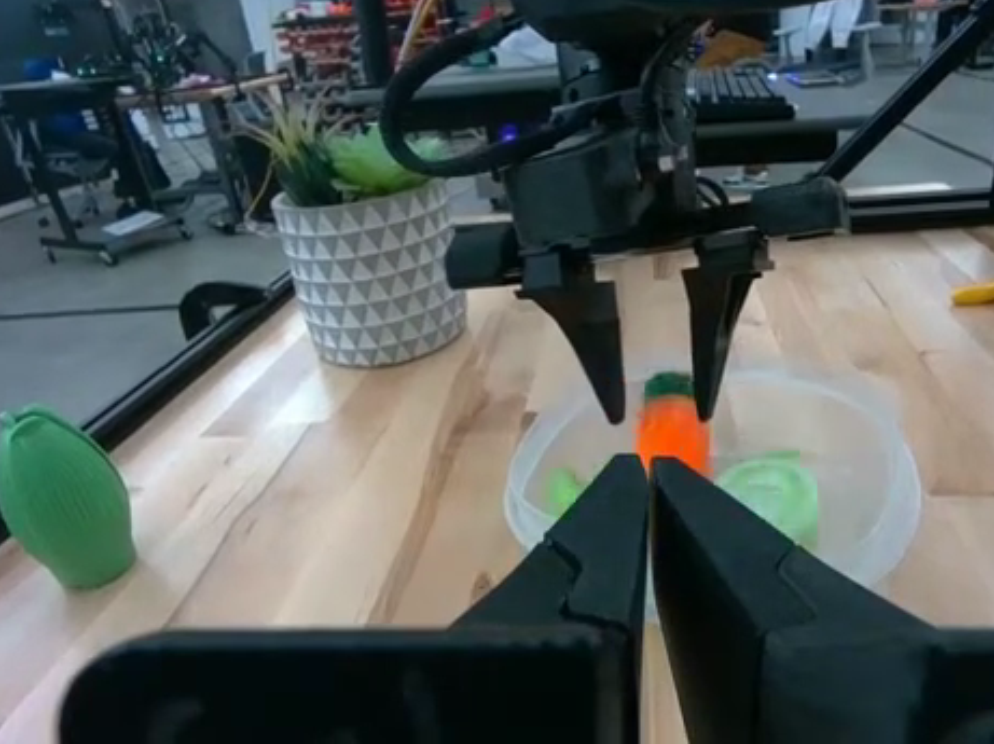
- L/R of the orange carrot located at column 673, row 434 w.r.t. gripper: Right.
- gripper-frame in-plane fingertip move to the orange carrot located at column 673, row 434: 33 mm to the right; 92 mm down.
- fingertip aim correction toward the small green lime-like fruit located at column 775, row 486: 79 mm to the right; 109 mm down.
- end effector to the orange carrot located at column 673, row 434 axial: 208 mm.
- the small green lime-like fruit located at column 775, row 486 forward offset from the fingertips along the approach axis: 189 mm.
